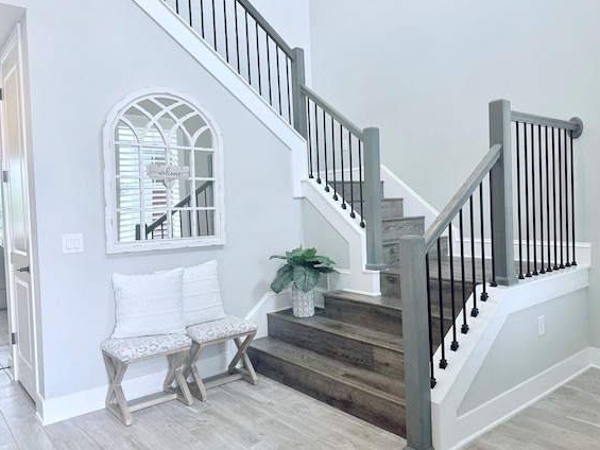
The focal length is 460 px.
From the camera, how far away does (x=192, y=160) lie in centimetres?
353

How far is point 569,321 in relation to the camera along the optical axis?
3237 millimetres

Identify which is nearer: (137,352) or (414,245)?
(414,245)

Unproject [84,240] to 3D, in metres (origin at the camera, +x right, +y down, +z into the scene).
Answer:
(-1.41, 0.10, 3.07)

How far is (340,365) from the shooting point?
10.4 ft

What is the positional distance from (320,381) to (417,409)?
89 cm

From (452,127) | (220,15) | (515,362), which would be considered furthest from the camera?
(220,15)

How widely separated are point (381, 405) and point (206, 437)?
39.6 inches

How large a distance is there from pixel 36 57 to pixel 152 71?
0.74 meters

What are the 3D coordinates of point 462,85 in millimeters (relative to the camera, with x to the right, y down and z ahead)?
(1449, -1245, 4079)

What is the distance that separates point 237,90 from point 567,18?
257cm

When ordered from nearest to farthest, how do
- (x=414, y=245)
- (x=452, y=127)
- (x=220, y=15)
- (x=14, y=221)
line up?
(x=414, y=245), (x=14, y=221), (x=452, y=127), (x=220, y=15)

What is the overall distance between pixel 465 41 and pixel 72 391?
4084 mm

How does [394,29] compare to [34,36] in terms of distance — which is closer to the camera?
[34,36]

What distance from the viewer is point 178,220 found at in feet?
11.5

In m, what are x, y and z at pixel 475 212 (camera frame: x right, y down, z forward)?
(1.56, -0.11, 4.10)

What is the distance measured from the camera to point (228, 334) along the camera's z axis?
3.27 meters

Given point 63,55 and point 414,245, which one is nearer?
point 414,245

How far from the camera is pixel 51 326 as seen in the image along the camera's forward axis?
2964 mm

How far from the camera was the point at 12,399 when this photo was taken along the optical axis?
3338 mm

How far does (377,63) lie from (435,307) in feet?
9.41

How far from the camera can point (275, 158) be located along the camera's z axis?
4054 mm

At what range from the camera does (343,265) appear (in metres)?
3.86
